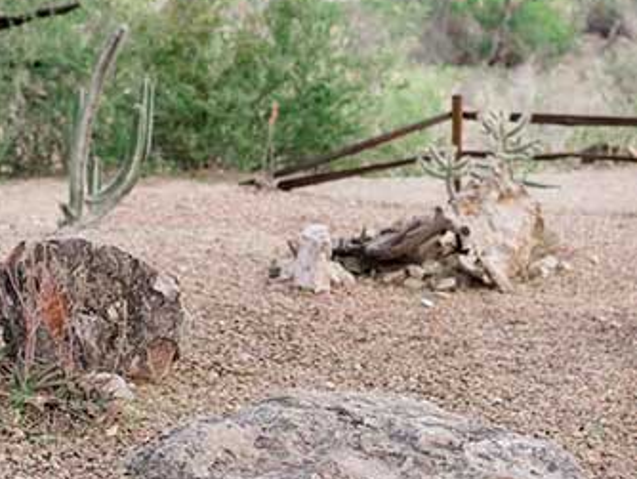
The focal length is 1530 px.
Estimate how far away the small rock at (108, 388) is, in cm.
485.0
